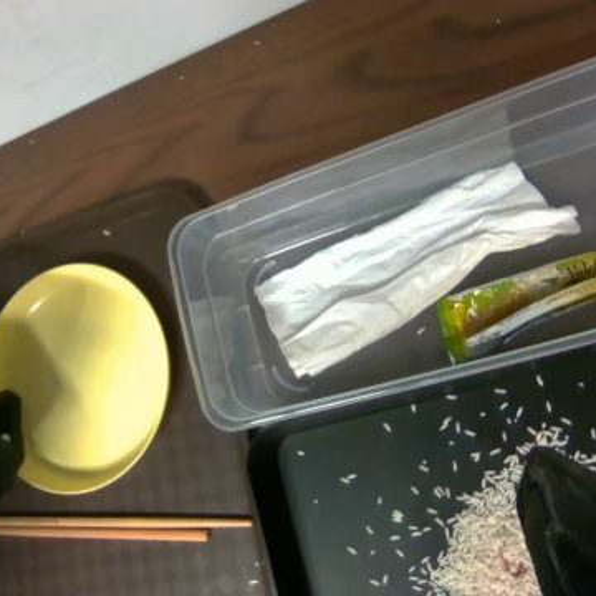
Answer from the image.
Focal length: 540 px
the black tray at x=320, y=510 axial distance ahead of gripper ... 21cm
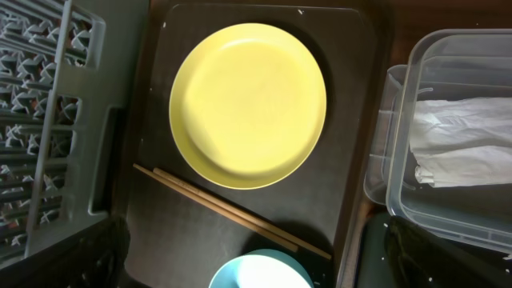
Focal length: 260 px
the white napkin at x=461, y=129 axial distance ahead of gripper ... 15cm
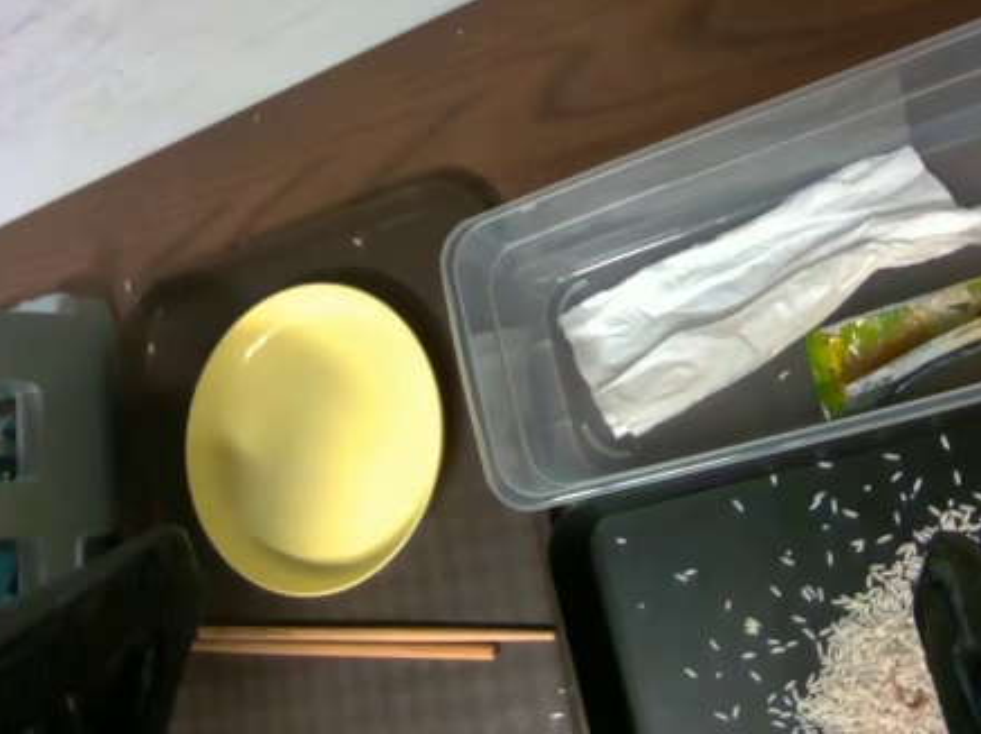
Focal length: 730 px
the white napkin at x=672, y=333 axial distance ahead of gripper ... 27cm
